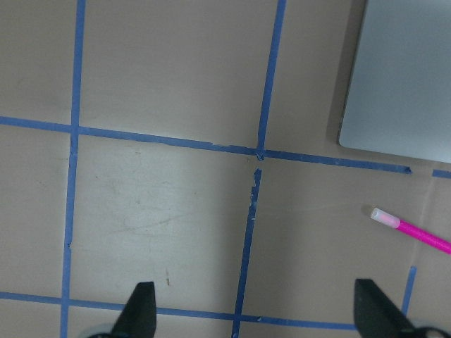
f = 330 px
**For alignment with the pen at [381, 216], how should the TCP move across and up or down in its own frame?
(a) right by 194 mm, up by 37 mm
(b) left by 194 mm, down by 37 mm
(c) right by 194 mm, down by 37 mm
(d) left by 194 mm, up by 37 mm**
c

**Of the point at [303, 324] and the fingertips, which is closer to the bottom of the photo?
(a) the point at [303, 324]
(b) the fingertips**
a

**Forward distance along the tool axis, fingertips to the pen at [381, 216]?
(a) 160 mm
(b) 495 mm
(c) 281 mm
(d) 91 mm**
c

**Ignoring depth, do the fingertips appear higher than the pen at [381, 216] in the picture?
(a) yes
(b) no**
b

